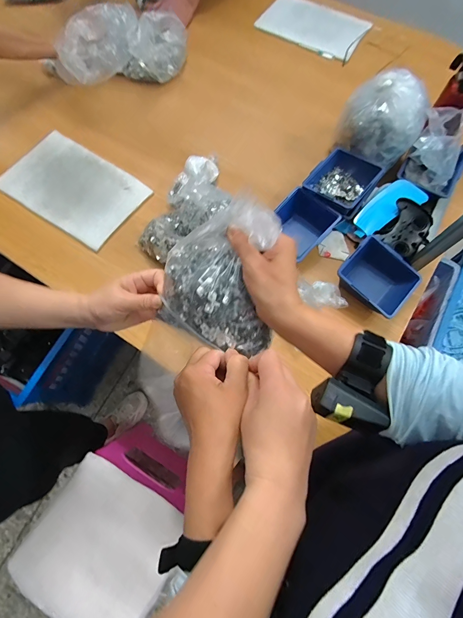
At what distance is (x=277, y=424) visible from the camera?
0.258 meters

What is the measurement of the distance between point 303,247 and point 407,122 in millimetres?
311

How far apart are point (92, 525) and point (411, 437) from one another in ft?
2.542

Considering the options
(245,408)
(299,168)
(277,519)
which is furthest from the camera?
(299,168)

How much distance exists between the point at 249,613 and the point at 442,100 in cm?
89.4

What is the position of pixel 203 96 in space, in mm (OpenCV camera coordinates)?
(-79, -591, 875)

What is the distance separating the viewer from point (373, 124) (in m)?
0.642

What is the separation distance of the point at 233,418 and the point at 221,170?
2.173ft

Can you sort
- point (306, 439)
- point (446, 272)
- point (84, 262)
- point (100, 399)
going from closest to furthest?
point (306, 439) < point (84, 262) < point (446, 272) < point (100, 399)

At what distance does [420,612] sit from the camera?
164 millimetres

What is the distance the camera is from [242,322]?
33.3 cm

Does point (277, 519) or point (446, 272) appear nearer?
point (277, 519)

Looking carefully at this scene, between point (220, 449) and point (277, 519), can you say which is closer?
point (277, 519)

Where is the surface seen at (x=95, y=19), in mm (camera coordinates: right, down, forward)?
(-329, -699, 759)

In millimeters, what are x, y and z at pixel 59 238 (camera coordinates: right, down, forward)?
(-389, -160, 712)

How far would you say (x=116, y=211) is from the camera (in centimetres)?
73.1

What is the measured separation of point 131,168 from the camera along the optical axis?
77.7cm

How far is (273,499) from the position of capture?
0.237 meters

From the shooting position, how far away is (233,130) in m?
0.825

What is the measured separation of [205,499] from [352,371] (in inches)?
6.88

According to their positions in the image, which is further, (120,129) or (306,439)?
(120,129)

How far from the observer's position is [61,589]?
2.267 ft

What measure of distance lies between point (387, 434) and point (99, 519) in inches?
29.29
